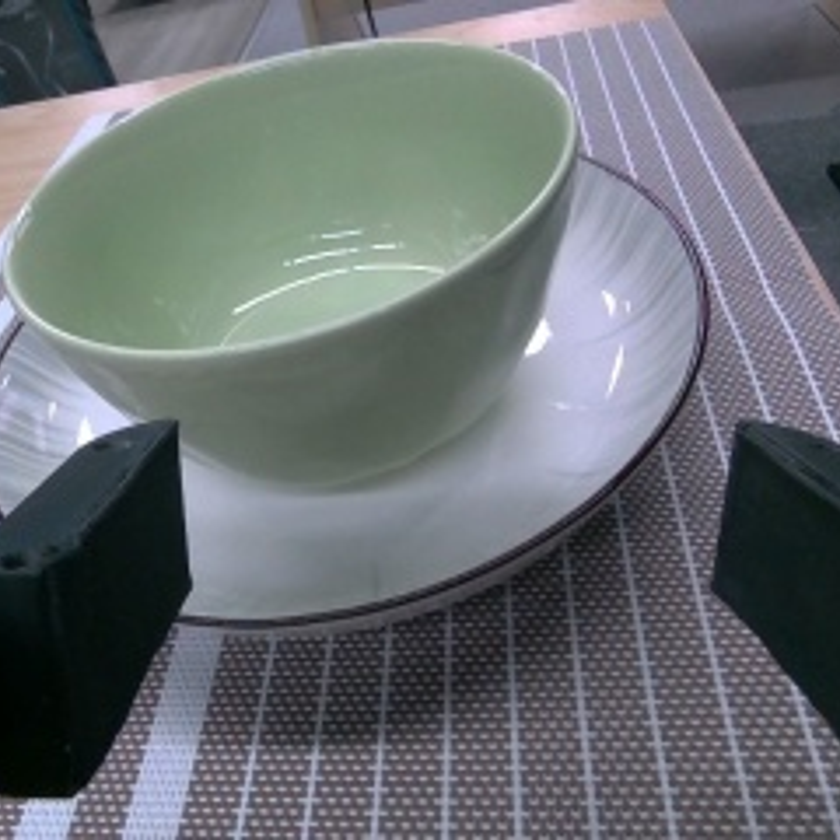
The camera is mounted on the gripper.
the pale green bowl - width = 111mm
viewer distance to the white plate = 167mm
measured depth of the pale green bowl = 220mm
